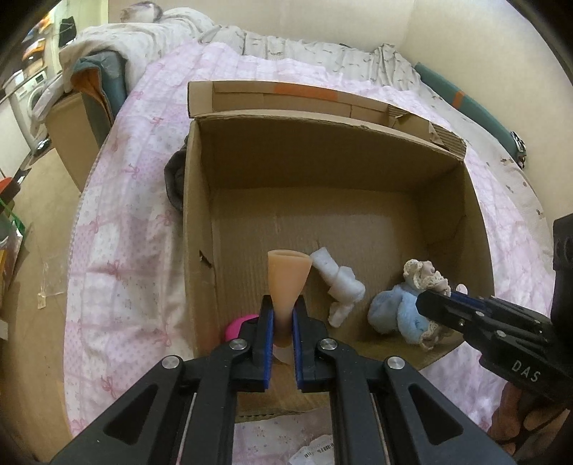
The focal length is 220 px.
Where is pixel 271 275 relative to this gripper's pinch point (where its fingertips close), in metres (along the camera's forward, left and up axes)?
(-0.021, 0.006, 0.019)

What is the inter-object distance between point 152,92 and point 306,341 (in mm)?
470

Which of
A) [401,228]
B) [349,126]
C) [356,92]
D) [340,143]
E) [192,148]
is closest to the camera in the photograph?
[192,148]

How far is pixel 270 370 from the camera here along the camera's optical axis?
0.241 feet

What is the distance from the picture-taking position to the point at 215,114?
0.401ft

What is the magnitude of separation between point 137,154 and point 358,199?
30.6 cm

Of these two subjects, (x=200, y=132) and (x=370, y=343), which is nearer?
(x=200, y=132)

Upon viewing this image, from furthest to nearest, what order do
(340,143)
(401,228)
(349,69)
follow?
(349,69), (401,228), (340,143)

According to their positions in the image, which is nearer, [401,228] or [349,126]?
[349,126]

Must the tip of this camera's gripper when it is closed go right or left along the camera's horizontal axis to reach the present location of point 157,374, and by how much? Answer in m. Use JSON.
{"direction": "left", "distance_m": 0.044}

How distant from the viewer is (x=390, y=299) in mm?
200

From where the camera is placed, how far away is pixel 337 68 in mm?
703

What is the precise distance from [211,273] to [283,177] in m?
0.11

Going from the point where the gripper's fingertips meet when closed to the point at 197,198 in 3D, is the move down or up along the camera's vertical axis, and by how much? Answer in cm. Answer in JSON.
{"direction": "up", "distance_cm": 6.4}

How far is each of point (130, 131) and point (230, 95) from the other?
16.7 cm

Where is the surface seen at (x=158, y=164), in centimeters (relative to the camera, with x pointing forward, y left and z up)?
(26.4, 18.1, 11.3)

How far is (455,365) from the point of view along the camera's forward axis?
17.9cm

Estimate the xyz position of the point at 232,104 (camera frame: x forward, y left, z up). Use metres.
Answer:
(0.257, 0.071, 0.193)

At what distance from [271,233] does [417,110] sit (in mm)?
817

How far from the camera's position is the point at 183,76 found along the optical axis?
35.2 centimetres

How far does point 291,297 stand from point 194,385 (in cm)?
6.1

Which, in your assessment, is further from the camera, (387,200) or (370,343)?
(387,200)

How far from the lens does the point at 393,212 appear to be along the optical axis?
26.1cm

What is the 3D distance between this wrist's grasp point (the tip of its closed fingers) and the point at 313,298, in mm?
86

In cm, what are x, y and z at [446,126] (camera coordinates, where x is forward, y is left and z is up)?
(57.6, -61.2, 44.1)

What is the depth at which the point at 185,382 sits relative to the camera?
0.203 ft

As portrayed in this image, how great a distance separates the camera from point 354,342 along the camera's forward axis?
202 mm
